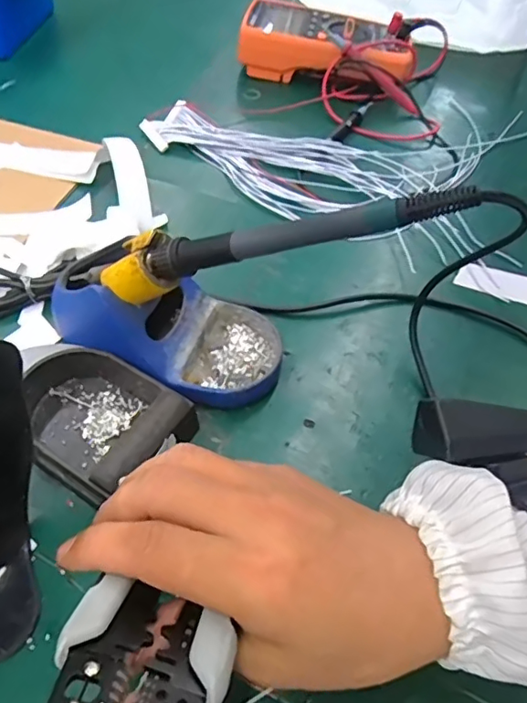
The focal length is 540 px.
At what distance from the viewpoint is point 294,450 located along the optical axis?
0.338 metres

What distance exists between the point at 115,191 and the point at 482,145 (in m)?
0.354

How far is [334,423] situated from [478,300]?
16.0 cm

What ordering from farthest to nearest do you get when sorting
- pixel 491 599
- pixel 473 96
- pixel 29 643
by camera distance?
pixel 473 96, pixel 29 643, pixel 491 599

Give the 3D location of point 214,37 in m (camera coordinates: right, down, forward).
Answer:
(-0.065, -0.405, 0.700)

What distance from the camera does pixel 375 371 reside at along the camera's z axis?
14.96 inches

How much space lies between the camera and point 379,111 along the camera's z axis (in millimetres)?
578

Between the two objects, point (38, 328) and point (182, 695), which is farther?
point (38, 328)

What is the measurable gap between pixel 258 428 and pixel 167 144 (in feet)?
1.008

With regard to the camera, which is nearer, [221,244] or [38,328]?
[221,244]

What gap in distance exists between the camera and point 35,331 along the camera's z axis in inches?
14.86

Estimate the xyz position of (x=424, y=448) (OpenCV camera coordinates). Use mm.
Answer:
(83, 51, 289)

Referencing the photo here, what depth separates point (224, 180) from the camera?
497 millimetres

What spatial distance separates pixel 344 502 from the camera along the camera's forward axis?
0.792ft

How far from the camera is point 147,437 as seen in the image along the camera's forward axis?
11.76 inches

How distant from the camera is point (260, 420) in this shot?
349 mm

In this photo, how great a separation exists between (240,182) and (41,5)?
37.7cm

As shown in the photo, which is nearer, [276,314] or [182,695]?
[182,695]

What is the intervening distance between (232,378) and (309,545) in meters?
0.166

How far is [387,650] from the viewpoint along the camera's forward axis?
207mm

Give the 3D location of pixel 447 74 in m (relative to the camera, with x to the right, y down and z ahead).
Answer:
(0.203, -0.308, 0.622)

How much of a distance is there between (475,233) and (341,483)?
0.261 metres

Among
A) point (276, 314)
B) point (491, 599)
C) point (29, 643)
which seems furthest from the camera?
point (276, 314)
